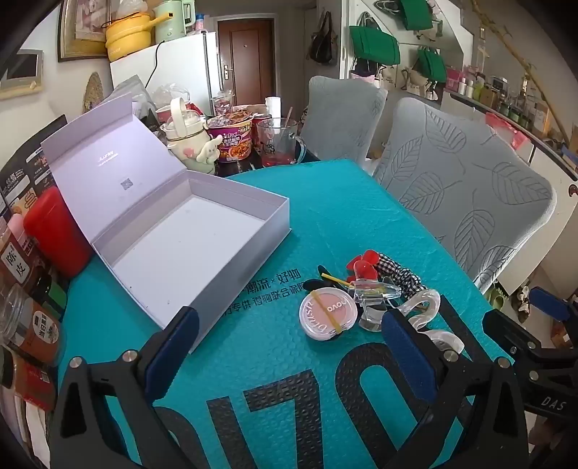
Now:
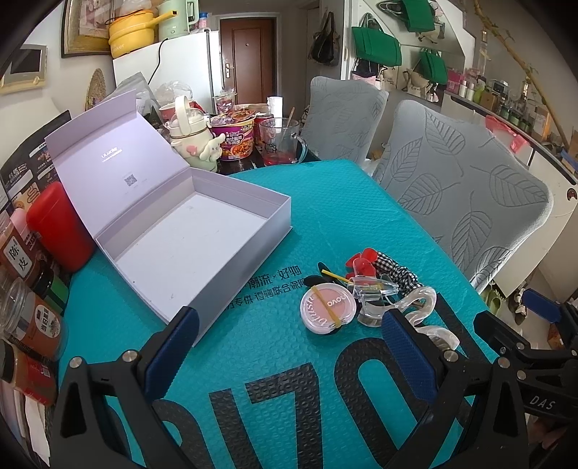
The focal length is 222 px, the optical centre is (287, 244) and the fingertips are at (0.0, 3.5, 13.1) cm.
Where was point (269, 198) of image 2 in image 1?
[267, 199]
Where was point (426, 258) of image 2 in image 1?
[429, 259]
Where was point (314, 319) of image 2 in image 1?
[314, 325]
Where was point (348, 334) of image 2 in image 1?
[349, 340]
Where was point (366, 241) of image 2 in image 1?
[367, 243]
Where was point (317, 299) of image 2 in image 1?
[317, 305]
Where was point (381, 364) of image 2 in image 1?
[383, 370]
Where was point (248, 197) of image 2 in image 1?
[246, 199]
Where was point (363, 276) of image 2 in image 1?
[365, 280]
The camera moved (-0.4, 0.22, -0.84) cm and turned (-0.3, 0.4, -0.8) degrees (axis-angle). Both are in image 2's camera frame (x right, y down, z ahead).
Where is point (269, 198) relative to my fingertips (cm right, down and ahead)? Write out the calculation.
In image 1: (267, 199)
Lens distortion: small
With the camera's turn undone = (267, 199) rotated by (0.3, -0.4, 0.8) degrees = (266, 197)
Parallax in x = 266 - 269 = -3 px, too small to triangulate
Estimated depth ~ 31.9 cm
Right of the camera ~ -2.6 cm
Down from the camera ~ -6.8 cm
From the fingertips = (right, down, depth) - fingertips = (-2.6, -6.8, 31.9) - (0.0, 3.5, 13.1) = (-2.6, -10.3, 18.8) cm
Would the fingertips close on that exact spot? no
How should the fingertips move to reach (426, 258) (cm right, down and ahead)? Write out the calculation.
In image 1: (429, 259)
Lens distortion: too large to triangulate
Estimated depth ~ 28.7 cm
Right of the camera ~ 20.8 cm
Down from the camera ~ 2.2 cm
From the fingertips = (right, down, depth) - fingertips = (20.8, 2.2, 28.7) - (0.0, 3.5, 13.1) = (20.8, -1.3, 15.6) cm
Would the fingertips close on that exact spot? no
